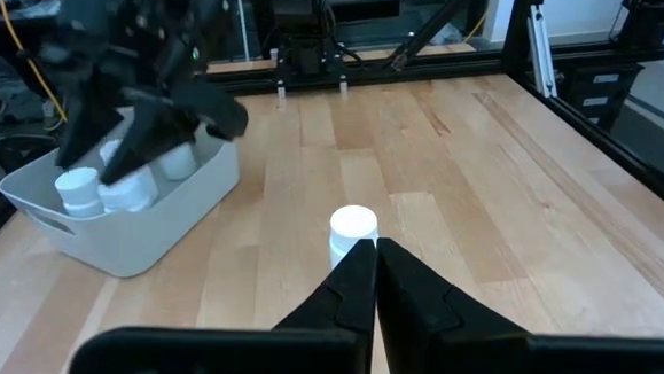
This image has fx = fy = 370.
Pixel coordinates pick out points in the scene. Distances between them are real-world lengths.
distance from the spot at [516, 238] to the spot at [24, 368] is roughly 421mm
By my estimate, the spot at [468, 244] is 348mm from the camera.
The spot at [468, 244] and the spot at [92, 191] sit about 351mm from each other.
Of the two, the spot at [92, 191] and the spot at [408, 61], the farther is the spot at [408, 61].
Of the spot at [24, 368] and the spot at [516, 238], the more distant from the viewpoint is the spot at [516, 238].
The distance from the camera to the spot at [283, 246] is 358mm.
